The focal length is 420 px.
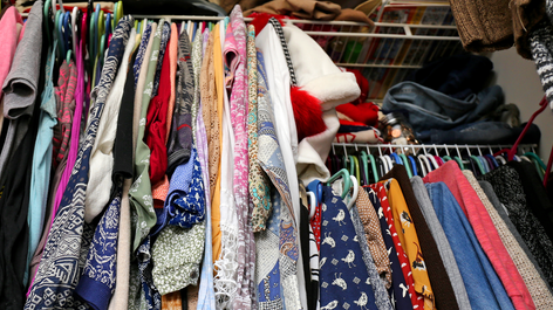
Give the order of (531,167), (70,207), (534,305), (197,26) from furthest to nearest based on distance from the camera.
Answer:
(197,26), (531,167), (534,305), (70,207)

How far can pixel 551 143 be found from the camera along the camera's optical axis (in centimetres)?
146

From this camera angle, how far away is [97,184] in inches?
30.9

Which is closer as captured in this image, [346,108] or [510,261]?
[510,261]

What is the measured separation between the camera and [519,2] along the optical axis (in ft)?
2.25

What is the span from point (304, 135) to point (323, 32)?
1.84 ft

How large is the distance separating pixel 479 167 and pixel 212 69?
3.00 ft

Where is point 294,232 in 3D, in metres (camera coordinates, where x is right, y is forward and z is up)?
(0.03, 0.86, -0.16)

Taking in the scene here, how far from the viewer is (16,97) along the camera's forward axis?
2.81ft

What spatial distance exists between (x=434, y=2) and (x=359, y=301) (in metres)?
1.16

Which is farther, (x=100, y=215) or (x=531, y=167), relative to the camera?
(x=531, y=167)

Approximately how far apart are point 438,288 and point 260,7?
1.07 m

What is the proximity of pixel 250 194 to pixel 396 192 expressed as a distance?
0.41 meters

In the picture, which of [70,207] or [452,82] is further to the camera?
[452,82]

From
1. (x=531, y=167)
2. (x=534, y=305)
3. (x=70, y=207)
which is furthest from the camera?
(x=531, y=167)

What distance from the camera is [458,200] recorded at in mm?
1135

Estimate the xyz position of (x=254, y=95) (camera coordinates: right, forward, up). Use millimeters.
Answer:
(-56, 1014, 143)

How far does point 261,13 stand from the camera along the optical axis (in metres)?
1.35

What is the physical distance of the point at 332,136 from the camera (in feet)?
3.60

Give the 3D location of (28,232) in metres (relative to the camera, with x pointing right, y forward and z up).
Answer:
(-0.50, 0.77, -0.16)

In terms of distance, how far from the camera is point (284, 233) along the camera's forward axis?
87cm

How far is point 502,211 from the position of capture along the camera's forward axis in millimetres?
1118

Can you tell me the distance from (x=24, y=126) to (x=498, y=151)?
145cm
